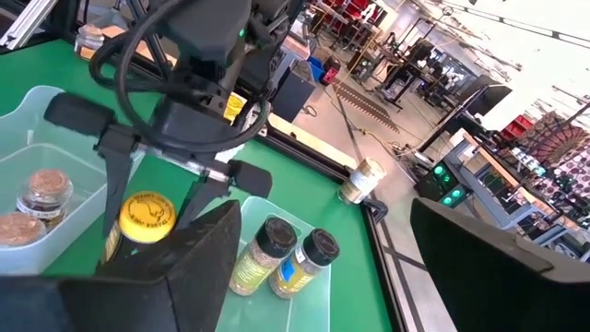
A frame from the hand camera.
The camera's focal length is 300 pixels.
Operator: Which one's nearer, the spot at column 35, row 98 or the spot at column 481, row 31? Use a full sentence.
Robot: Of the spot at column 35, row 98 and the spot at column 481, row 31, the shallower in depth is the spot at column 35, row 98.
Operator: Does the spot at column 566, row 224 lie beyond 1.8 metres of the camera? Return a boolean.
Robot: true
Operator: Work out how far the spot at column 435, row 57 is from the camera's viewpoint. Use a full sentence.
Robot: Seen from the camera, the spot at column 435, row 57 lies at a depth of 4.97 metres.
